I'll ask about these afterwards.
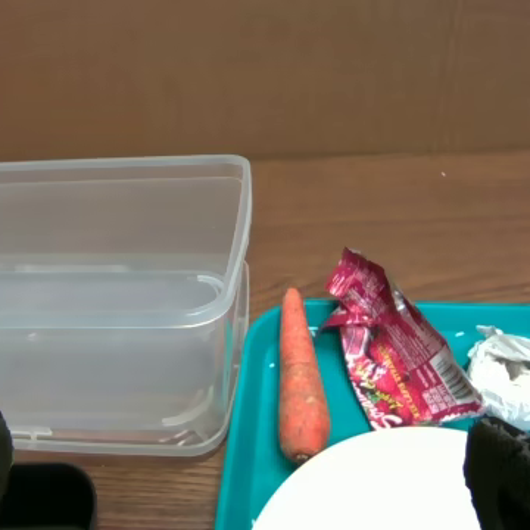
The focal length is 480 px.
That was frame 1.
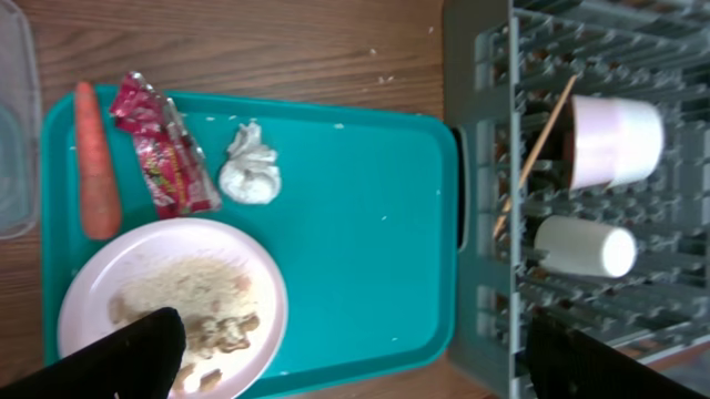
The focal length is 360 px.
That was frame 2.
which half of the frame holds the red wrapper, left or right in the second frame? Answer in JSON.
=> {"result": "left"}
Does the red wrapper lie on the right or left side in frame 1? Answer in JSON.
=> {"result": "right"}
